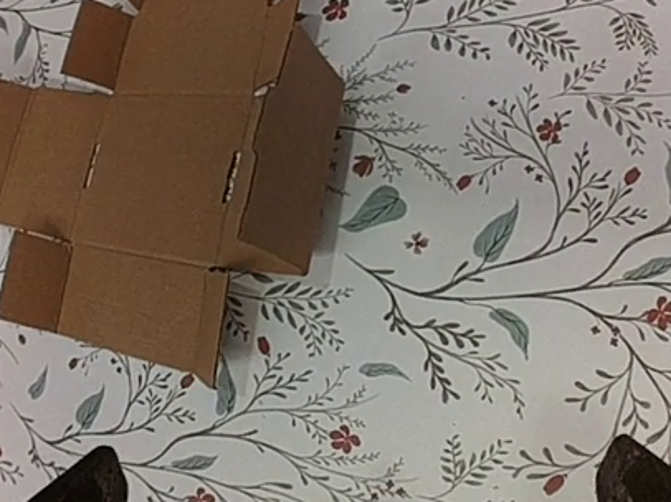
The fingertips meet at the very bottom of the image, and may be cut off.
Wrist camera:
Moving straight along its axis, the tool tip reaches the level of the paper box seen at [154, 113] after 25.9 centimeters.
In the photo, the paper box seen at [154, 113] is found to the left of the gripper.
